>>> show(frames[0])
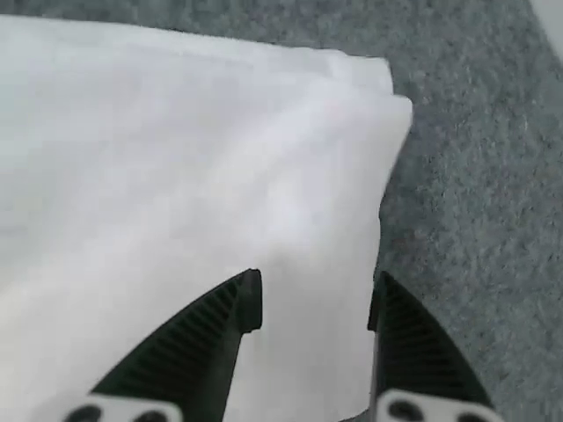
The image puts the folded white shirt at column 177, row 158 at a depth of 16.6 centimeters.
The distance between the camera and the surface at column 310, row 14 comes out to 18.7 centimeters.
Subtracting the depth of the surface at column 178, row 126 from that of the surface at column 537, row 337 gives 7.4 centimeters.
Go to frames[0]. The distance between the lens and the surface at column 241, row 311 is 11.6 centimeters.
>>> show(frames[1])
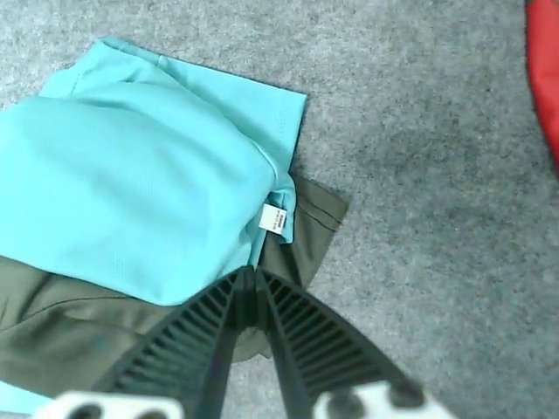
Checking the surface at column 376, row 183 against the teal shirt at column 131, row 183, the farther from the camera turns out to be the surface at column 376, row 183.
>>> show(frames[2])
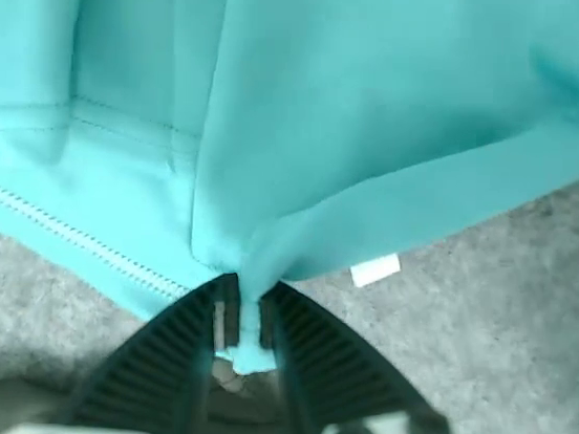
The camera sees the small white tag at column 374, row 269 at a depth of 17.7 centimeters.
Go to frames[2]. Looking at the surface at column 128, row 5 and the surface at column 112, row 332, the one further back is the surface at column 112, row 332.
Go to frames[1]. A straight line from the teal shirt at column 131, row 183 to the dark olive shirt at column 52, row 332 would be 7.6 centimeters long.
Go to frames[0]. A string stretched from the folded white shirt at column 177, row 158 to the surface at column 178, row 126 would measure 1.4 centimeters.
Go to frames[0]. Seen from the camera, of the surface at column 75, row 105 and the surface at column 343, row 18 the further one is the surface at column 343, row 18.
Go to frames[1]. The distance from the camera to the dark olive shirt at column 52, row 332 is 18.1 centimeters.
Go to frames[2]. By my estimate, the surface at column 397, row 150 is 14.7 centimeters from the camera.
